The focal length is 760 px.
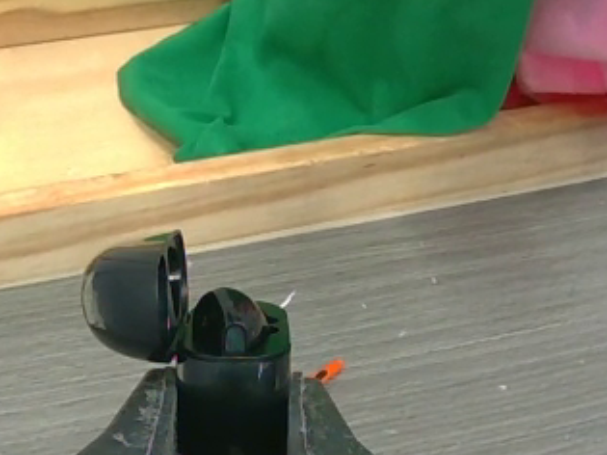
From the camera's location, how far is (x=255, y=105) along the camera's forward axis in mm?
484

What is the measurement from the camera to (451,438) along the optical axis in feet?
1.102

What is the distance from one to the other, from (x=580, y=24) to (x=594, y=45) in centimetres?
1.2

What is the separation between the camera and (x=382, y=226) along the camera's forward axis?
1.412ft

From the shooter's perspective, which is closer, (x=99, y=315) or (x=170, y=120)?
(x=99, y=315)

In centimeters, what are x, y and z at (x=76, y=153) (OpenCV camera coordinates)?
(-13.6, -4.4, 44.8)

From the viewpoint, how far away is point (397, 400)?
1.144 feet

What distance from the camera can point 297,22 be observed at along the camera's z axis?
451 millimetres

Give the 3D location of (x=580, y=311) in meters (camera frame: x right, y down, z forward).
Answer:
(0.141, 0.044, 0.397)

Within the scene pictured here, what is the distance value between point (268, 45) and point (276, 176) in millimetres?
136

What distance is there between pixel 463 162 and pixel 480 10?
0.095 metres

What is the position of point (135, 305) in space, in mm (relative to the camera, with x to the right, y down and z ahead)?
(-28, 13, 126)

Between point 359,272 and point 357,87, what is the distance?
0.114m

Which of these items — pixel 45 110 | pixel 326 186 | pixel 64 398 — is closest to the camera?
pixel 64 398

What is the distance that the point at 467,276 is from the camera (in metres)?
0.409

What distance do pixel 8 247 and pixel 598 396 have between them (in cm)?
29.0

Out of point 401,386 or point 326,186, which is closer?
point 401,386

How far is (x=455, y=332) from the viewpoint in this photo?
381mm

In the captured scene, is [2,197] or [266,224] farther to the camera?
[266,224]

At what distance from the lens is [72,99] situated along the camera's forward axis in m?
0.485

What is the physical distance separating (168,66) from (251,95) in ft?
0.186

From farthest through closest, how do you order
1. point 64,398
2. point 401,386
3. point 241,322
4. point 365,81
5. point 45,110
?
1. point 45,110
2. point 365,81
3. point 401,386
4. point 64,398
5. point 241,322

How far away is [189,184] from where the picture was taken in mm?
369
